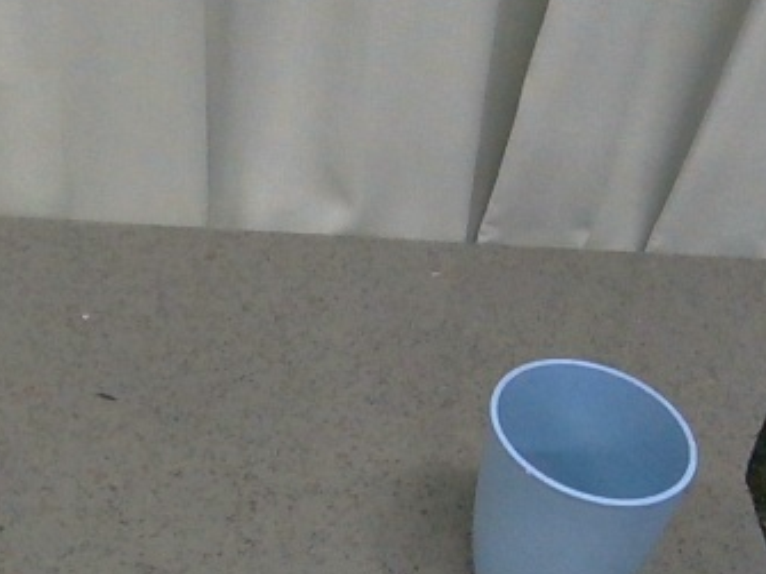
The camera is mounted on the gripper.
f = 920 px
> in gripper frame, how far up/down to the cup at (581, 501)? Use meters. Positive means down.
0.167
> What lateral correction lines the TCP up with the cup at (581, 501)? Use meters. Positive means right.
0.099
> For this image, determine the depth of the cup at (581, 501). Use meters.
0.325
